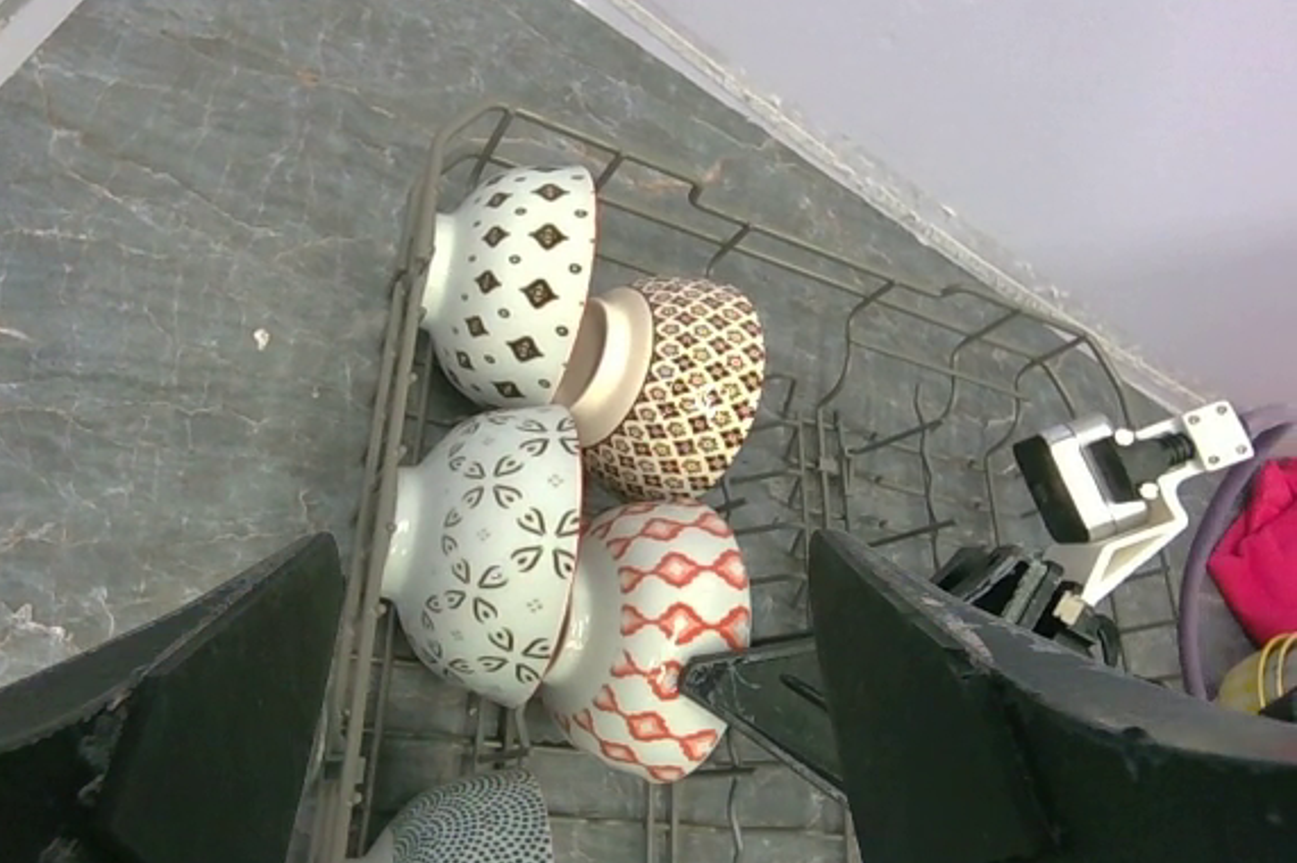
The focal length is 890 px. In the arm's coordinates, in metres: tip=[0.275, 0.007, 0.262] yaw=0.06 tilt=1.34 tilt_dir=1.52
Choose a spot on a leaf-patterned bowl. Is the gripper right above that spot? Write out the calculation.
Leaf-patterned bowl: at (487, 516)
Spot straight below the gripper: (297, 724)
Gap right in the picture ≈ 0.034 m
Gap up in the picture ≈ 0.056 m
Picture right, in the arm's axes = (cos(yaw), sin(yaw)) = (cos(0.06), sin(0.06)) = (0.998, 0.060)
Picture up, in the arm's axes = (-sin(yaw), cos(yaw)) = (-0.060, 0.998)
Move = gap right × picture right + gap up × picture up = 0.034 × (0.998, 0.060) + 0.056 × (-0.060, 0.998) = (0.031, 0.058) m
New position = tip + move = (0.275, 0.007) + (0.031, 0.058) = (0.306, 0.065) m
Distance to move = √(0.031² + 0.058²) = 0.066 m
Lined up (within 0.02 m)? 0.066 ≥ 0.02, so no
